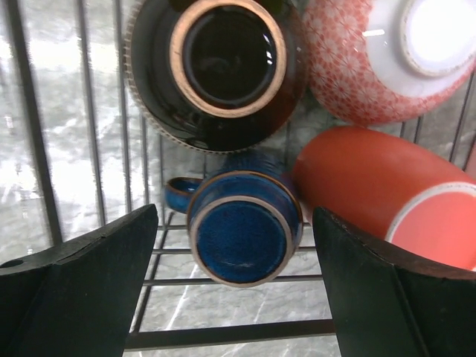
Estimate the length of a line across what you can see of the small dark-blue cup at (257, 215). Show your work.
Actual size ≈ 5.8 cm
Edges: (189, 238), (297, 202)
Size in the image = sqrt((297 - 189)^2 + (238 - 202)^2) = 114 px
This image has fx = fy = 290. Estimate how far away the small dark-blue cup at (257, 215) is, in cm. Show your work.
Depth = focal length * actual size / size in the image = 290 * 5.8 / 114 = 14.8 cm
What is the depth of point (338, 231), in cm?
10.8
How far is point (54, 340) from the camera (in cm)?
7.3
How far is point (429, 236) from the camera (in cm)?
12.7
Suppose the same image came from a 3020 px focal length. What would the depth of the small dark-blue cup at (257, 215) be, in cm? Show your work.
Depth = focal length * actual size / size in the image = 3020 * 5.8 / 114 = 153.6 cm
